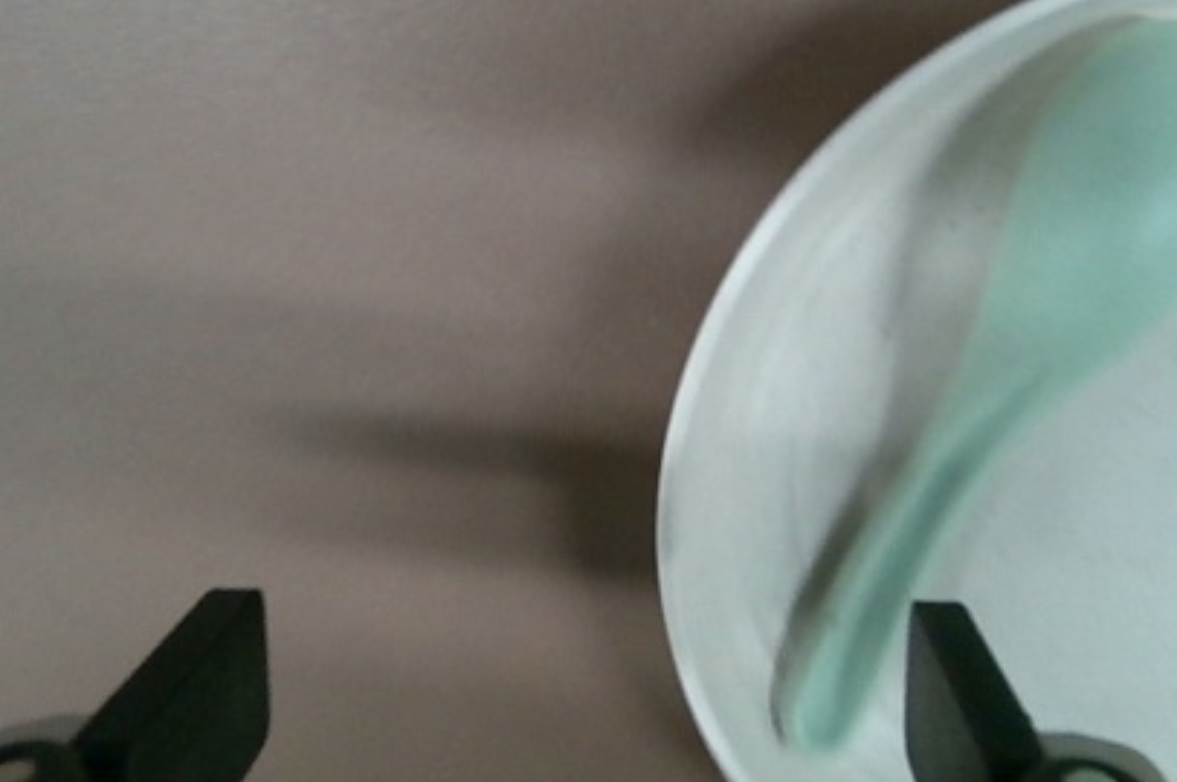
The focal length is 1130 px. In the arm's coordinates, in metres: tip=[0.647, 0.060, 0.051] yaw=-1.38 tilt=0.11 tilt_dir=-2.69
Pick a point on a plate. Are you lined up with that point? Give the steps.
Plate: pixel (1108, 554)
Where the gripper would land: (597, 501)
Error right in the image: about 0.102 m
Error up in the image: about -0.014 m
Image right, in the arm's axes = (cos(yaw), sin(yaw)) = (cos(-1.38), sin(-1.38)) = (0.190, -0.982)
Image up, in the arm's axes = (-sin(yaw), cos(yaw)) = (0.982, 0.190)
Move = error right * image right + error up * image up = 0.102 * (0.190, -0.982) + (-0.014) * (0.982, 0.190) = (0.006, -0.103) m
Target = tip + move = (0.647, 0.060) + (0.006, -0.103) = (0.653, -0.043) m
Distance to move = sqrt(0.006^2 + (-0.103)^2) = 0.103 m
Lined up (within 0.02 m)? 0.103 >= 0.02, so no
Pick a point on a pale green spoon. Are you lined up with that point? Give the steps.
Pale green spoon: pixel (1129, 178)
Where the gripper would land: (597, 501)
Error right in the image: about 0.091 m
Error up in the image: about 0.066 m
Image right, in the arm's axes = (cos(yaw), sin(yaw)) = (cos(-1.38), sin(-1.38)) = (0.190, -0.982)
Image up, in the arm's axes = (-sin(yaw), cos(yaw)) = (0.982, 0.190)
Move = error right * image right + error up * image up = 0.091 * (0.190, -0.982) + 0.066 * (0.982, 0.190) = (0.082, -0.077) m
Target = tip + move = (0.647, 0.060) + (0.082, -0.077) = (0.729, -0.017) m
Distance to move = sqrt(0.082^2 + (-0.077)^2) = 0.112 m
Lined up (within 0.02 m)? 0.112 >= 0.02, so no
